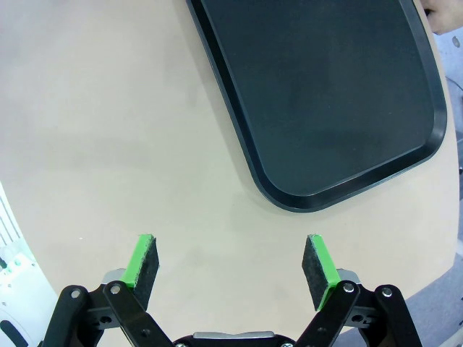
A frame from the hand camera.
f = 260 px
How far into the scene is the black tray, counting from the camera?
About 24.5cm

